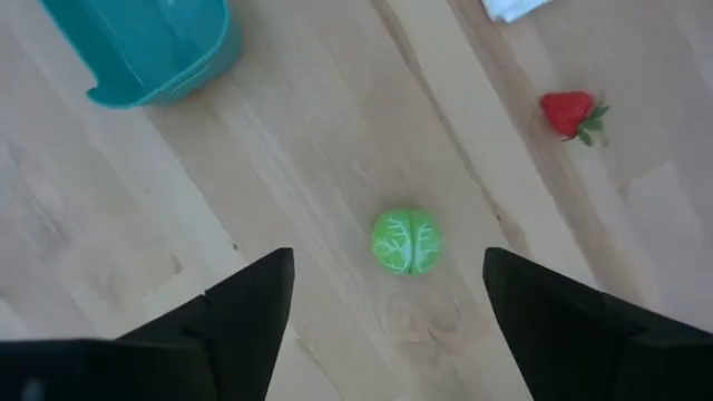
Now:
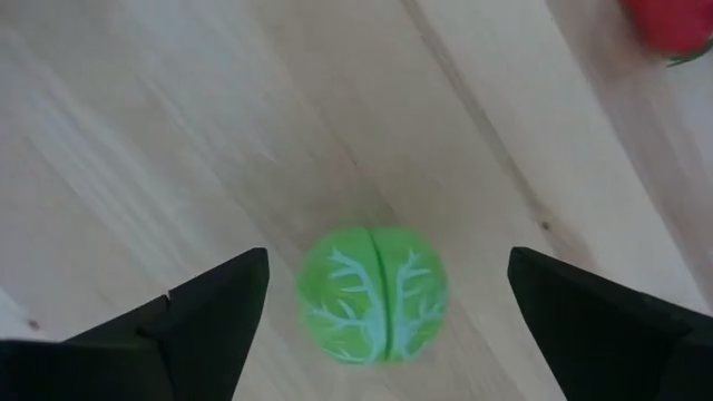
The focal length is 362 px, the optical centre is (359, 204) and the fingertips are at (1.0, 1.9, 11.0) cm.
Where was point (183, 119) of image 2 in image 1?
[319, 149]
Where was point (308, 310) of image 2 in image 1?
[377, 242]
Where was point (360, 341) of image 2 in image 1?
[399, 258]
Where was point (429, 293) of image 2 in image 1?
[432, 239]
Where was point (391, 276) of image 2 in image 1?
[415, 230]
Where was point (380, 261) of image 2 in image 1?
[411, 223]
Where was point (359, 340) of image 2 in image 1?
[399, 257]
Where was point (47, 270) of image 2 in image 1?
[245, 219]
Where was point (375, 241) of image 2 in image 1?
[410, 214]
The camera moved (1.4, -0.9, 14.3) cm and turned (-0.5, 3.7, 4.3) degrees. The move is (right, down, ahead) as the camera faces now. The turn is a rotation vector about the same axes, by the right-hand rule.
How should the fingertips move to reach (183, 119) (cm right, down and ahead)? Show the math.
Same point in image 1: (319, 149)
Lens distortion: small
With the camera's turn undone = (319, 149) rotated by (0.5, -3.7, -4.3) degrees = (291, 149)
Shift in x = 291 − 183 = 108 px
Pixels from centre = 291 − 359 = -68 px
Depth = (focal length × move right − pixels from centre × move ahead) / shift = (362 × 1.4 − (-68) × 14.3) / 108 = (506.8 − (-972.4)) / 108 = 1479.2 / 108 = 13.7 cm
Right of the camera = (x − centre x) × depth / focal length = (183 − 359) × 13.7 / 362 = -6.7 cm
Down from the camera = (y − centre y) × depth / focal length = (119 − 204) × 13.7 / 362 = -3.2 cm
From the fingertips = (right, down, depth) − fingertips = (-6.7, -3.2, 13.7) − (1.0, 1.9, 11.0) = (-7.7, -5.1, 2.7) cm
Between the fingers? no
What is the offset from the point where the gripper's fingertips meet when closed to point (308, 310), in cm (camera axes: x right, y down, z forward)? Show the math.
Same point in image 1: (377, 242)
Lens distortion: small
With the camera's turn undone = (377, 242) rotated by (0.5, -3.7, -4.3) degrees = (356, 238)
Shift in y = 238 − 310 = -72 px
Pixels from centre = 238 − 204 = 34 px
Depth = (focal length × move down − pixels from centre × move ahead) / shift = (362 × (-0.9) − 34 × 14.3) / (-72) = (-325.8 − 486.2) / (-72) = -812 / (-72) = 11.3 cm
Right of the camera = (x − centre x) × depth / focal length = (308 − 359) × 11.3 / 362 = -1.6 cm
Down from the camera = (y − centre y) × depth / focal length = (310 − 204) × 11.3 / 362 = 3.3 cm
From the fingertips = (right, down, depth) − fingertips = (-1.6, 3.3, 11.3) − (1.0, 1.9, 11.0) = (-2.6, 1.4, 0.3) cm
Between the fingers? maybe
